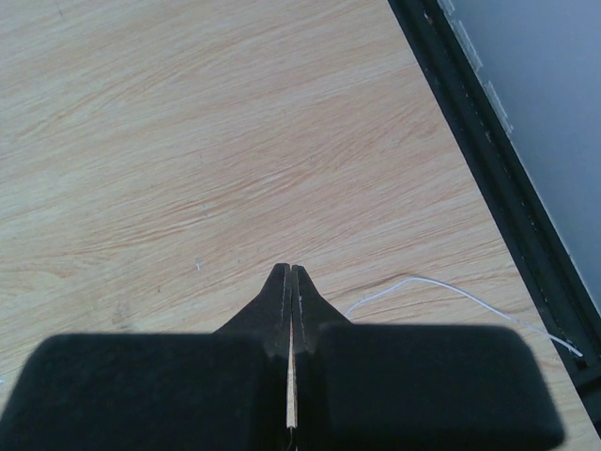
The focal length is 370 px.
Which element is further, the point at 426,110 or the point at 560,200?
the point at 560,200

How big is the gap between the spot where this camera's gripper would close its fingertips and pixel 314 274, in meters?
0.144

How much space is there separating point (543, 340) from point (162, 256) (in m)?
0.306

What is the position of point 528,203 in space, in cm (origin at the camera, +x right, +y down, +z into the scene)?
(21.3, -2.3, 34.5)

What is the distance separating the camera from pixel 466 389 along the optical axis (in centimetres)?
3.0

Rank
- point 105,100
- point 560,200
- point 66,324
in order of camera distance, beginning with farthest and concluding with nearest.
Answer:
point 560,200 → point 105,100 → point 66,324

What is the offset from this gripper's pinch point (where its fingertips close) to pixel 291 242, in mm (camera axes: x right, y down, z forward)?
(-3, -6, 145)

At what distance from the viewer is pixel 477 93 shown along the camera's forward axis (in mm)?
357

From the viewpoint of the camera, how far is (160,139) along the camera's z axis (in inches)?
11.91

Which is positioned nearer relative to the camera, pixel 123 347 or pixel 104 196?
pixel 123 347

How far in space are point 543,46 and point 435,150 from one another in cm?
11.1

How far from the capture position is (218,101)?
12.07 inches

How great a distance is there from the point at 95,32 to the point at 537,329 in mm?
439

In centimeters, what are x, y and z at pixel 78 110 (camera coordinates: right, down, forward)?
(-18.7, -9.8, 30.5)

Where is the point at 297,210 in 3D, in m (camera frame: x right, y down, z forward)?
(-0.004, -0.013, 0.297)

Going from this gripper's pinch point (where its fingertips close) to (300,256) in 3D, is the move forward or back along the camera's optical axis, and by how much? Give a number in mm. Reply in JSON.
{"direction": "forward", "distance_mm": 143}

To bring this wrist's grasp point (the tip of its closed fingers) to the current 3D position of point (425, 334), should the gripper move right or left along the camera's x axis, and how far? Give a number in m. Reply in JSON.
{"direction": "right", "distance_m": 0.017}

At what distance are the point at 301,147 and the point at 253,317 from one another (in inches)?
9.08

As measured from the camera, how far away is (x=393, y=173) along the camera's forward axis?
300mm

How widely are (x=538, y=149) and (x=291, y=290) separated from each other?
0.319 meters

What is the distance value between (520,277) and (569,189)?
0.095 m

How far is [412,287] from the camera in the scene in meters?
0.290

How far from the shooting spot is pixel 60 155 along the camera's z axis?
30.1 cm

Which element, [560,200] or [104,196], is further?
[560,200]

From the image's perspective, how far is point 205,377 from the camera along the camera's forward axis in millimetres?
36

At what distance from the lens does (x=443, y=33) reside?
0.363m

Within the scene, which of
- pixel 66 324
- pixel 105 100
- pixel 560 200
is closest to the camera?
pixel 66 324
